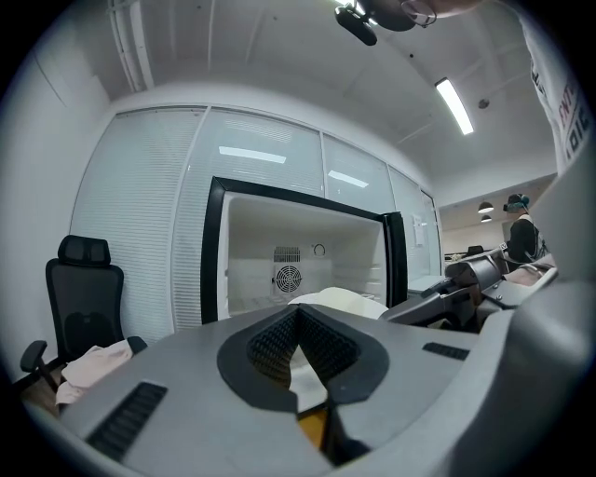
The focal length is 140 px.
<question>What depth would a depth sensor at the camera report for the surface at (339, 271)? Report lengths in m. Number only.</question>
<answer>0.457</answer>
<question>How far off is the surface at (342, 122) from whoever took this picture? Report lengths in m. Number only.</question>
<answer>1.443</answer>
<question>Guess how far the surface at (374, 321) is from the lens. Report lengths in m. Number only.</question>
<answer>0.072</answer>
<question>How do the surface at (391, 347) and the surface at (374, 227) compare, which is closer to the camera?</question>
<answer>surface at (391, 347)</answer>
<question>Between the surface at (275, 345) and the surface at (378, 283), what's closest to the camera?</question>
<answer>surface at (275, 345)</answer>
